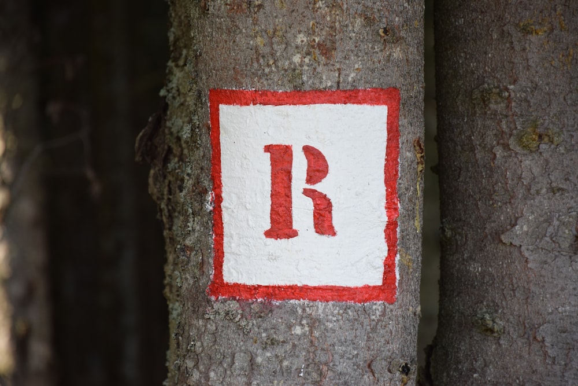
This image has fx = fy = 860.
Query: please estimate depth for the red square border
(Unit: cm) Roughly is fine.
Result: around 69 cm
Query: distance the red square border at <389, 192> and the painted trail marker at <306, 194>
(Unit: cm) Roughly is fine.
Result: around 7 cm
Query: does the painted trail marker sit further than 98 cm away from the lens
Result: no
